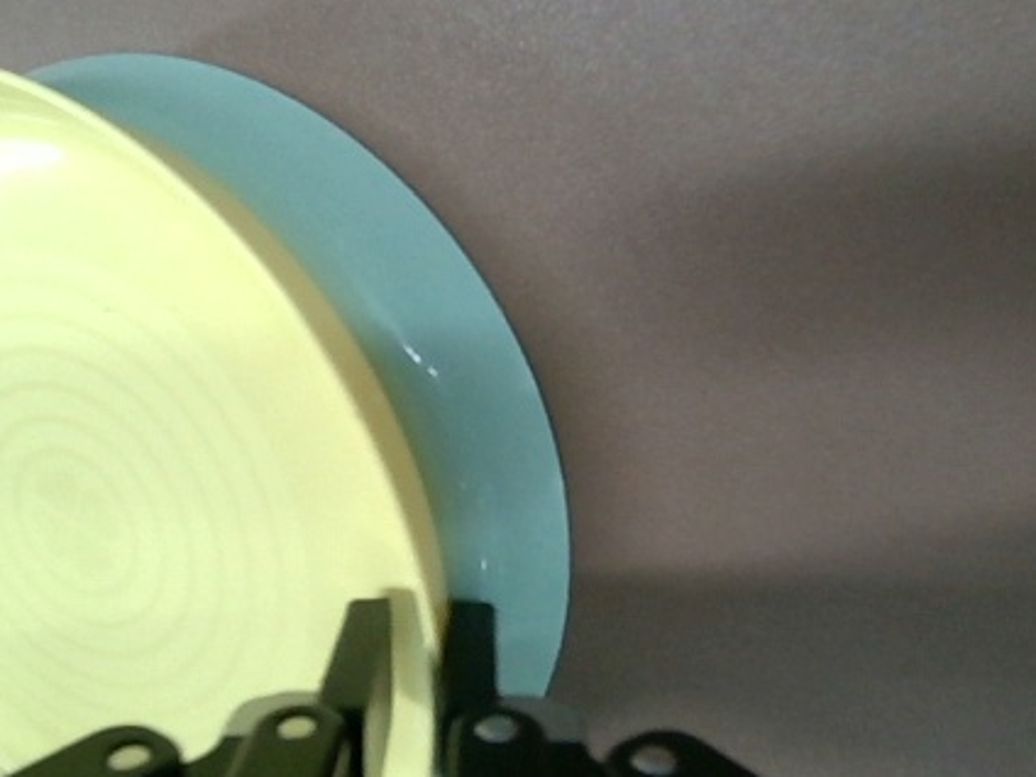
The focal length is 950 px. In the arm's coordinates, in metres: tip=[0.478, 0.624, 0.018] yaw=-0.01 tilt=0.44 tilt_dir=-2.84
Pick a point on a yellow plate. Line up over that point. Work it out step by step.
Yellow plate: pixel (54, 463)
Going straight down, the gripper lands at: (425, 663)
Offset right in the picture ≈ -0.091 m
Offset up in the picture ≈ 0.020 m
Picture right, in the arm's axes = (cos(yaw), sin(yaw)) = (cos(-0.01), sin(-0.01)) = (1.000, -0.010)
Picture up, in the arm's axes = (-sin(yaw), cos(yaw)) = (0.010, 1.000)
Move = offset right × picture right + offset up × picture up = -0.091 × (1.000, -0.010) + 0.020 × (0.010, 1.000) = (-0.091, 0.021) m
Goal = tip + move = (0.478, 0.624) + (-0.091, 0.021) = (0.387, 0.645) m
Length of the move = √((-0.091)² + 0.021²) = 0.093 m
Lined up before moving (within 0.02 m)? 0.093 ≥ 0.02, so no
